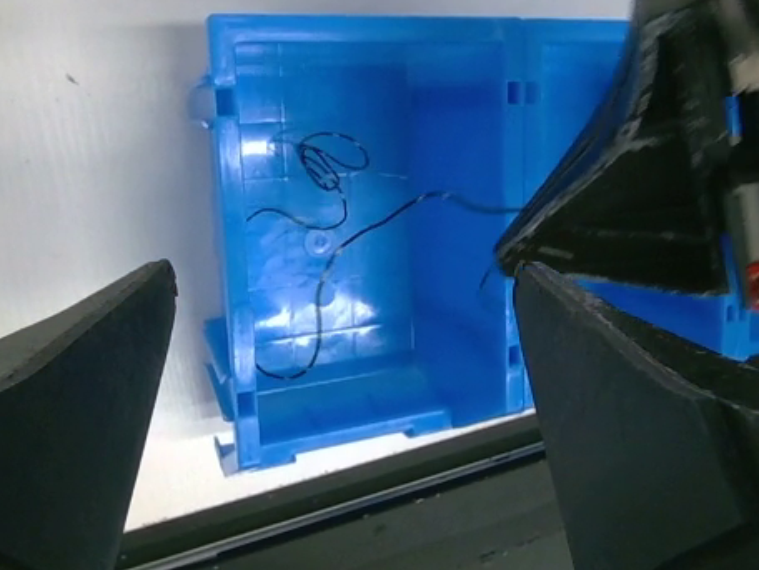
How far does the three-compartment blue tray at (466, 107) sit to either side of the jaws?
right: 0.064 m
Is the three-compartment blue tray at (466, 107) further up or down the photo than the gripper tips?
up
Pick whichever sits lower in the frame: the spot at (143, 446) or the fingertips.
the spot at (143, 446)
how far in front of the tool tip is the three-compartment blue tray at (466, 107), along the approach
0.181 m
